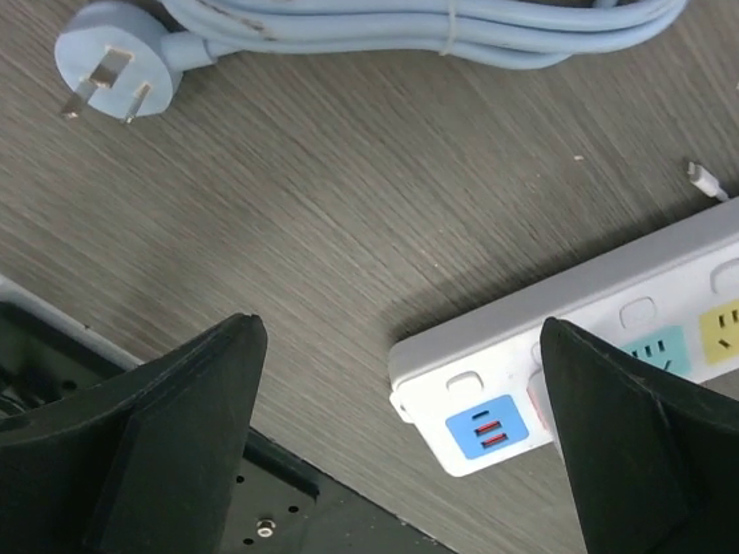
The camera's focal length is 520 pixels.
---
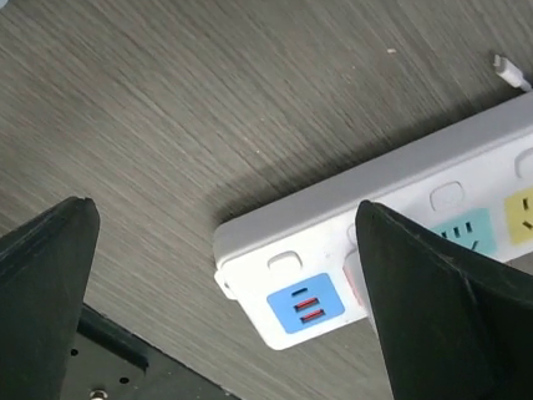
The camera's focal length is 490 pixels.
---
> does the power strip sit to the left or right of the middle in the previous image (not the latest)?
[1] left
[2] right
2
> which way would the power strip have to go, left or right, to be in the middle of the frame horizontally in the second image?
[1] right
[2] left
2
